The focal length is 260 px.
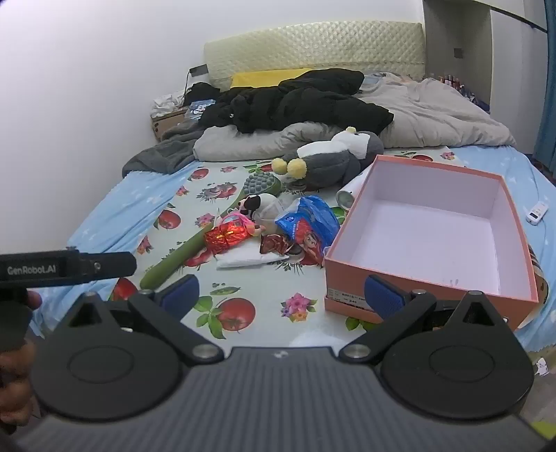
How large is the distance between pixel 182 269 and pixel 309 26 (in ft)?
6.54

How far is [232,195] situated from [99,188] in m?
1.23

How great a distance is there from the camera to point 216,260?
20.87 inches

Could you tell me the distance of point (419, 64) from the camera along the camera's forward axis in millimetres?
1631

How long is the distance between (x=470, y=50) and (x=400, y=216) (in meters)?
2.05

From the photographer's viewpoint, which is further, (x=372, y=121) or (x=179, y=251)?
(x=372, y=121)

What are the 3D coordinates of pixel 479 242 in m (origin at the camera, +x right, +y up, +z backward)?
(0.418, -0.058, -0.428)

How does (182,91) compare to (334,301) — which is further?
(182,91)

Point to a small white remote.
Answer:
[537,212]

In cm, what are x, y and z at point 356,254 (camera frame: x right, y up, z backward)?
(14.0, -7.5, -47.7)

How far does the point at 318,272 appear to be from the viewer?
465 mm

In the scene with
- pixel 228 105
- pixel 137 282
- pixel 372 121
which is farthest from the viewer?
pixel 228 105

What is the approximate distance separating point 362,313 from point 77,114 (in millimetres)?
1743

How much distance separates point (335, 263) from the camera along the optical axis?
31.9 cm

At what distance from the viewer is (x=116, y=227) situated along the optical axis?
0.69 metres

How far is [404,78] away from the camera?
124.2 centimetres

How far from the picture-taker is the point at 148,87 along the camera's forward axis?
1.67m

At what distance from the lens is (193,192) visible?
0.77 metres
